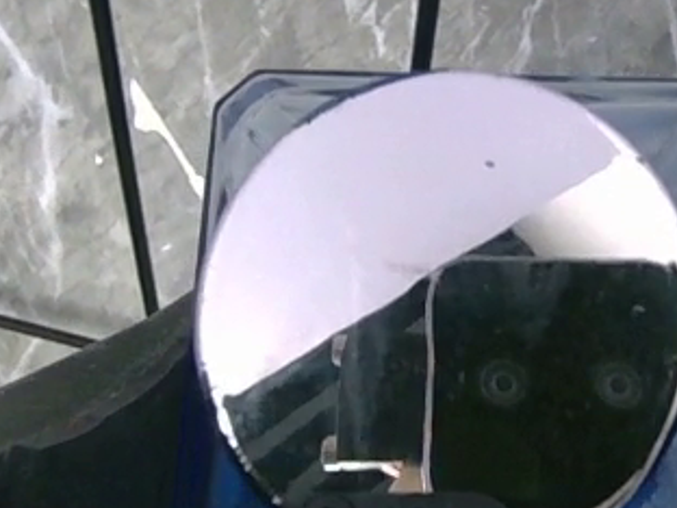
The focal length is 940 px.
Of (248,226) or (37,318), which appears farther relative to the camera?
(37,318)

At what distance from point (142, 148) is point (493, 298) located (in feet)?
1.040

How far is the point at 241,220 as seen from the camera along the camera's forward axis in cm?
10.0

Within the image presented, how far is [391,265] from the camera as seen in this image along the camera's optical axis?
0.320ft

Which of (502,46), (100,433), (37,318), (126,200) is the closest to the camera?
(100,433)

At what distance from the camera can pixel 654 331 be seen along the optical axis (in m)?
0.092

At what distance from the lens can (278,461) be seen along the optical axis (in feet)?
0.316

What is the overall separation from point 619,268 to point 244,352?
0.127ft

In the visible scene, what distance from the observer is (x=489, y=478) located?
9.4 cm

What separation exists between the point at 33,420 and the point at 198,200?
1.010 feet

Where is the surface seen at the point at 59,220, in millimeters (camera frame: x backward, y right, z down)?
(-405, -109, -15)

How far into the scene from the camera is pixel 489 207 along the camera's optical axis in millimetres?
96

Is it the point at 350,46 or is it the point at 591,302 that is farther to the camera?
the point at 350,46

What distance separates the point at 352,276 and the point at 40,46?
33.5cm

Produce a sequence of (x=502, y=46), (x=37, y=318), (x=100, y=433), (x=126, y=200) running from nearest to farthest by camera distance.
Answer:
1. (x=100, y=433)
2. (x=502, y=46)
3. (x=126, y=200)
4. (x=37, y=318)

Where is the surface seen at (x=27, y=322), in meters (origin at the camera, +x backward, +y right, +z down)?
(-0.396, -0.117, 0.025)

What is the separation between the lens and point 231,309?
0.325 feet

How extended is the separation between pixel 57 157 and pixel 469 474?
1.109 feet

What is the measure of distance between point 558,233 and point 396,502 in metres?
0.031

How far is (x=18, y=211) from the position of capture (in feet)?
1.341

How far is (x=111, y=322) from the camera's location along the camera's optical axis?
0.405 metres

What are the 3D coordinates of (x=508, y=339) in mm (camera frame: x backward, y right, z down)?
(-95, 17, 9)

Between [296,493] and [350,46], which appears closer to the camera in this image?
[296,493]
